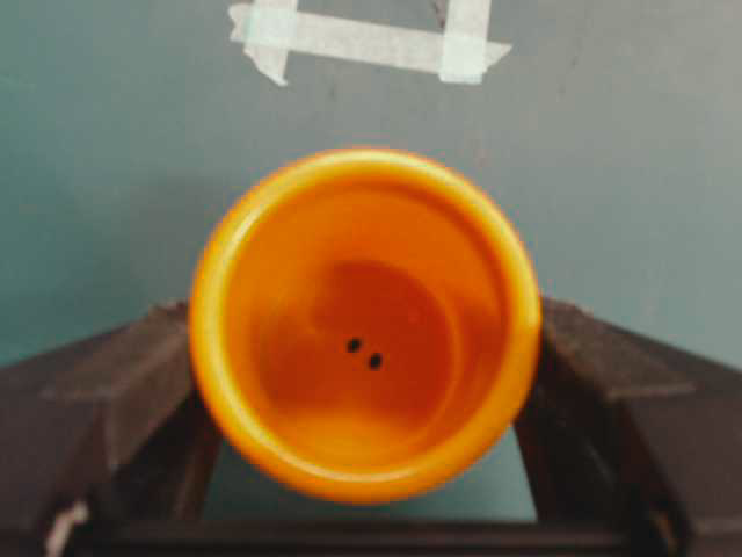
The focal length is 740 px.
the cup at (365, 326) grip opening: 5.7 centimeters
